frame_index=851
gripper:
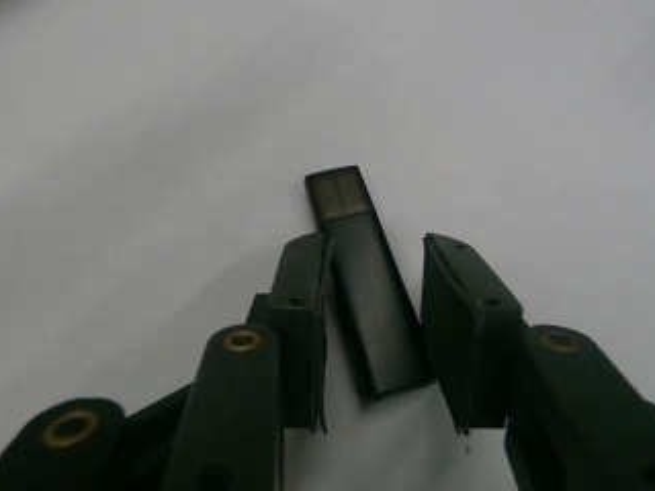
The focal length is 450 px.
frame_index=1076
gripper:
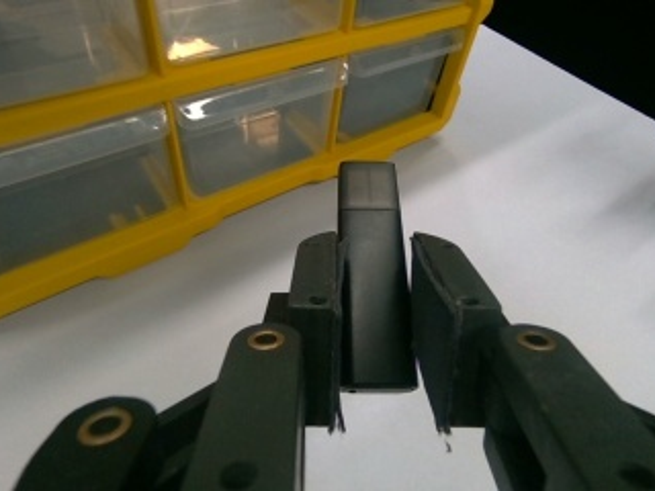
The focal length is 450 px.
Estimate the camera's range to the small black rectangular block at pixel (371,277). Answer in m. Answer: 0.113m.
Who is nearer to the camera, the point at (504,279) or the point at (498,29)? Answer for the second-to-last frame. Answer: The point at (504,279).
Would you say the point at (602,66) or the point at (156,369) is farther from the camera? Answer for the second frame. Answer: The point at (602,66).
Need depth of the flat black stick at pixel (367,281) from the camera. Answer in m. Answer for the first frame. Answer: 0.095m.
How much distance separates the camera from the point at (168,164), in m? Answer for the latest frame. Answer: 0.265m.
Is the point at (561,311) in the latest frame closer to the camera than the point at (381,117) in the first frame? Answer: No.
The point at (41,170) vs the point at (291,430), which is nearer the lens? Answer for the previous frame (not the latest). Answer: The point at (291,430).
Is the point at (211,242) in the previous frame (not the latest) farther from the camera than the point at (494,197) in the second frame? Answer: No.
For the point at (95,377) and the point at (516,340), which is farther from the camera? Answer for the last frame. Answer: The point at (95,377).
